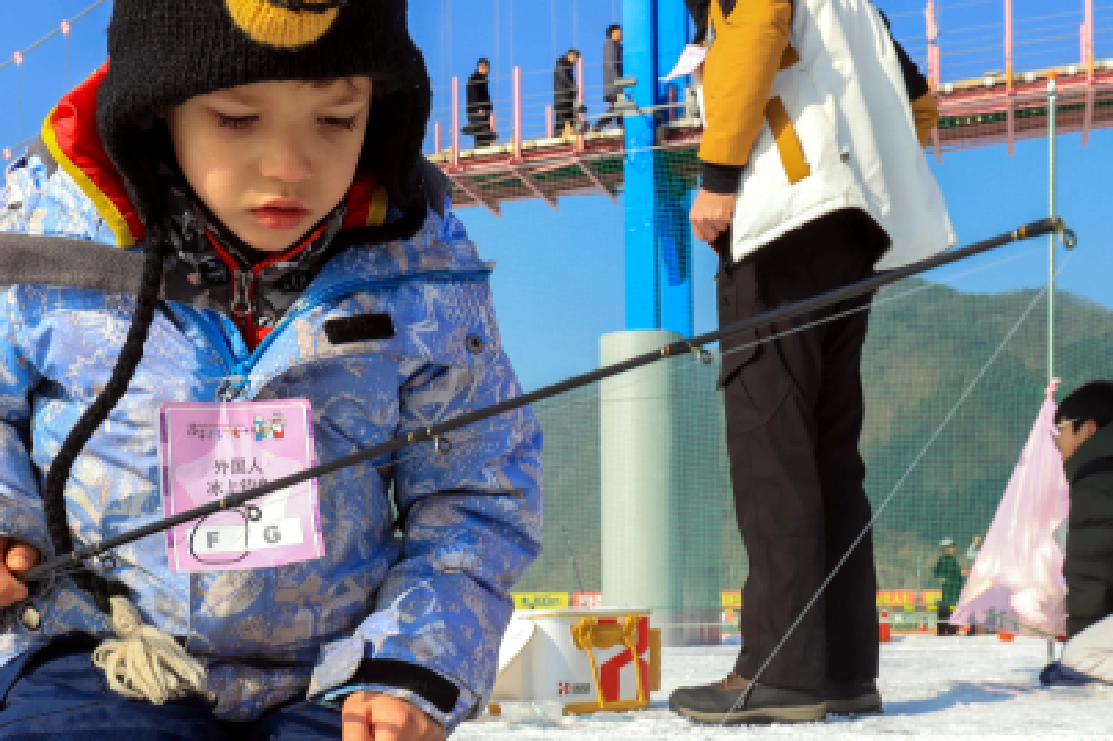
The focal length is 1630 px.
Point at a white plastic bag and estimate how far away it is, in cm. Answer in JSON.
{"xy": [1026, 544], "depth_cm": 285.5}
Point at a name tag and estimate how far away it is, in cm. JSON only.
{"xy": [238, 469], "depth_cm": 114.5}
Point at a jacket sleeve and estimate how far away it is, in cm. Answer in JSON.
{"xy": [447, 549], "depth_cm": 120.1}
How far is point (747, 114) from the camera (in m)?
2.01
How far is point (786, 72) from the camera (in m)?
2.06
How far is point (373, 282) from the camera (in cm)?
116.5
